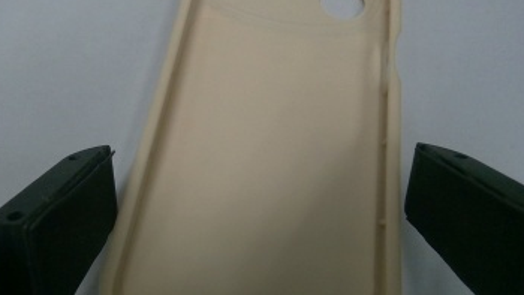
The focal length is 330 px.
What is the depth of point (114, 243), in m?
0.088
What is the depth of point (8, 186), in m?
0.106
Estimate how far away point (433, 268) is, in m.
0.089
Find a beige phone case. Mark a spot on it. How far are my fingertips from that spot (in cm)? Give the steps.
Where the fingertips would meet: at (254, 160), depth ≈ 11.4 cm
Beige phone case: at (255, 237), depth ≈ 9.1 cm
Ahead = object depth - fingertip depth = 9.1 - 11.4 = -2.3 cm
Right of the fingertips ≈ -0.2 cm
Down from the fingertips ≈ 2.0 cm
Straight-line distance = sqrt(ahead^2 + right^2 + down^2) = sqrt((-2.3)^2 + (-0.2)^2 + 2.0^2) = 3.1 cm
